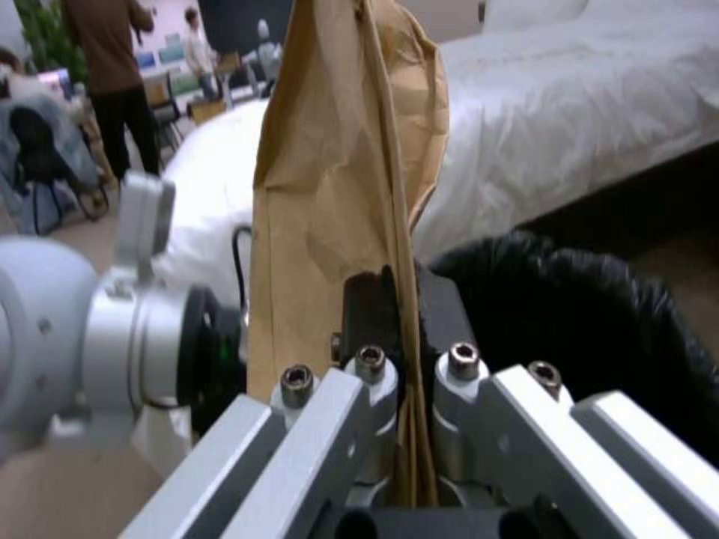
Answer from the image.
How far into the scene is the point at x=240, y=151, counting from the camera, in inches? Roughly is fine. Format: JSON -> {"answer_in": 35}
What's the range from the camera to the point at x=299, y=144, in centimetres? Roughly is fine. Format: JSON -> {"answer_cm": 17}
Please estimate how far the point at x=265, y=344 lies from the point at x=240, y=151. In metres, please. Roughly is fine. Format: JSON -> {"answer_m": 0.81}
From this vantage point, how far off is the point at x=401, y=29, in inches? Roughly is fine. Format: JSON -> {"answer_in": 7}
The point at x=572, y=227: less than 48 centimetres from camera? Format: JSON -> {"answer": false}
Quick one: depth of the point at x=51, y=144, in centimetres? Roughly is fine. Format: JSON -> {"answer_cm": 271}
